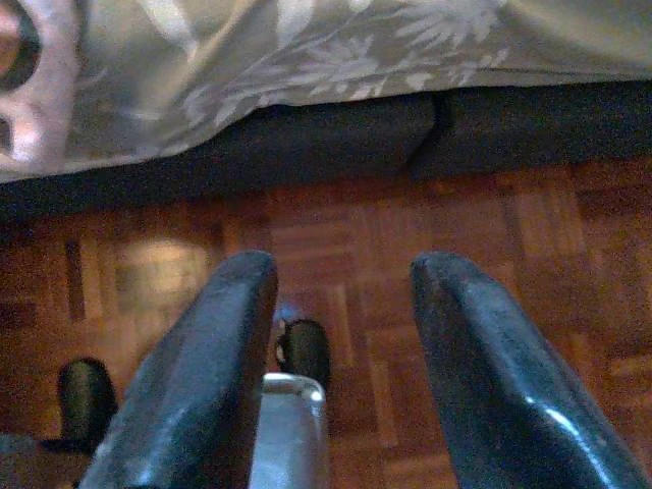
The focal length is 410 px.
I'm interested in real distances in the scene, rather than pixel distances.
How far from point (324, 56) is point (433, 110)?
0.175 m

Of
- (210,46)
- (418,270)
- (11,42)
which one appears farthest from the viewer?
(210,46)

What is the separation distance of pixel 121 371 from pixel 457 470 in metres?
0.709

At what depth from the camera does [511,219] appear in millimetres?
692

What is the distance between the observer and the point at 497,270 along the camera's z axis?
2.253ft

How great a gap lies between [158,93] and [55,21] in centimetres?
8.0

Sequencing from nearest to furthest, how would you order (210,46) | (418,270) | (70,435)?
1. (418,270)
2. (210,46)
3. (70,435)

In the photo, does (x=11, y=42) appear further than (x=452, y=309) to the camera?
Yes

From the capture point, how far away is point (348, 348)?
2.184ft

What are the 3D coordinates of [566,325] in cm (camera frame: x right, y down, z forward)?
(41.6, 14.6, 68.3)

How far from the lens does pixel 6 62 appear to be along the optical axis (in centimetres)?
24.0

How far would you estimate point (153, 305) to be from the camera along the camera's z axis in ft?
2.201

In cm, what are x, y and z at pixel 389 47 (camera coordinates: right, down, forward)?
(5.4, -15.6, 32.6)

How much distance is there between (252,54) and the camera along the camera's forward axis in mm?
298

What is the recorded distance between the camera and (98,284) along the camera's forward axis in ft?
2.216

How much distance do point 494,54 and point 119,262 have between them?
623 millimetres

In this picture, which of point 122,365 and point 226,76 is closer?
point 226,76

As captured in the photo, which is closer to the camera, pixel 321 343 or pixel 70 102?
pixel 70 102

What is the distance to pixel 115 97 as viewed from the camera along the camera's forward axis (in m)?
0.305

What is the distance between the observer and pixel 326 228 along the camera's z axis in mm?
682

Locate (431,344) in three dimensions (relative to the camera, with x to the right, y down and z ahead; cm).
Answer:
(2.4, 2.3, 8.9)

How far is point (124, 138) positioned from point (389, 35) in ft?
0.780

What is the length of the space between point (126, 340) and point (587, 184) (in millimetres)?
827
